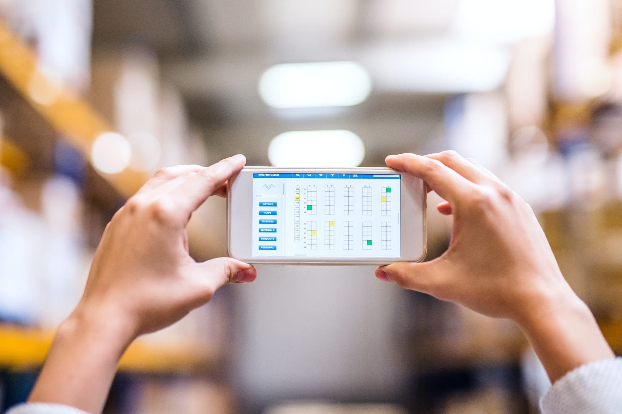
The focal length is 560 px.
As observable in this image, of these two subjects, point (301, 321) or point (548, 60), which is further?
point (301, 321)

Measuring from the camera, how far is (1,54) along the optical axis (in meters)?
1.09

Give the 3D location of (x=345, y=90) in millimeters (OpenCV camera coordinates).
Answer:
(192, -642, 3124)

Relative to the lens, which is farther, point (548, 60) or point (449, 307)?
point (449, 307)

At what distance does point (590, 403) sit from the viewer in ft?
1.68

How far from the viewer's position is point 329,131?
360cm

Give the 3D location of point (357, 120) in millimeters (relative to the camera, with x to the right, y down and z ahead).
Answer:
(298, -552, 3607)

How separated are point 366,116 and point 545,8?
58.7 inches

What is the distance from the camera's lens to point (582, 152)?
176 centimetres

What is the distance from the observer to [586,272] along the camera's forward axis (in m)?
1.66

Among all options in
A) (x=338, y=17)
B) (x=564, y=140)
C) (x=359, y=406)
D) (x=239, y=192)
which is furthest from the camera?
(x=359, y=406)

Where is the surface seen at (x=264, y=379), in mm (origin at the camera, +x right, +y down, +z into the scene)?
(-314, 1164, 3801)

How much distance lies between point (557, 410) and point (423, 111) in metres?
3.15

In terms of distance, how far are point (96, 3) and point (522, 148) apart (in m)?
1.82

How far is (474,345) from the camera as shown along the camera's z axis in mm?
2187

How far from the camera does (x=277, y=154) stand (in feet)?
13.2

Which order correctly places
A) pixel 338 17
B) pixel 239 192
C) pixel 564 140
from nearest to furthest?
pixel 239 192 < pixel 564 140 < pixel 338 17

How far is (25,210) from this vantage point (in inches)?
53.2

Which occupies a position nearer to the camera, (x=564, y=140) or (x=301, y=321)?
(x=564, y=140)

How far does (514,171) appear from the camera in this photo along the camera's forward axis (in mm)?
2202

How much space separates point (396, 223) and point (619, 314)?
107 centimetres

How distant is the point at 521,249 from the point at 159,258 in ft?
1.24

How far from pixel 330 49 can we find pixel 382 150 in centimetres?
134
